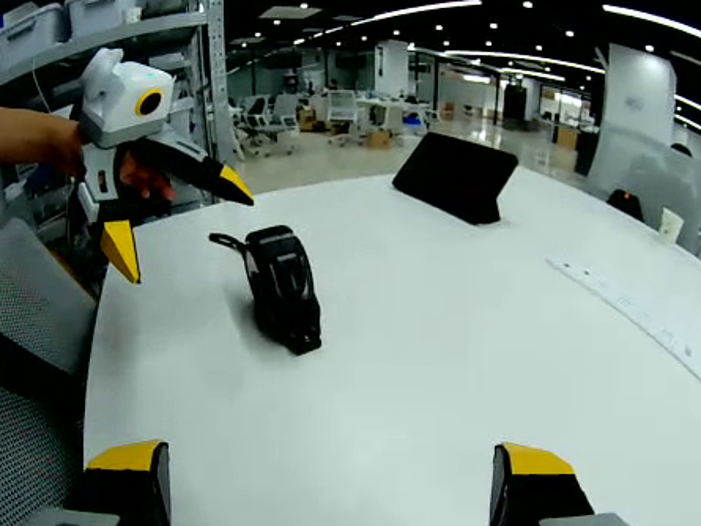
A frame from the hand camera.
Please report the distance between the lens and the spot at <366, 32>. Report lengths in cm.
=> ~486 cm
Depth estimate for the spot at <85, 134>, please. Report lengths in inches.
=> ~8 in
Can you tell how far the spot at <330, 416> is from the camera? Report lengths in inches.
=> ~9 in
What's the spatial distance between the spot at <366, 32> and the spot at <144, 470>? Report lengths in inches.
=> ~250 in
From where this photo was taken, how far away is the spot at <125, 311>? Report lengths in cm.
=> ~31 cm
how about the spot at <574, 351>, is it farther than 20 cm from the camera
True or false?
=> true
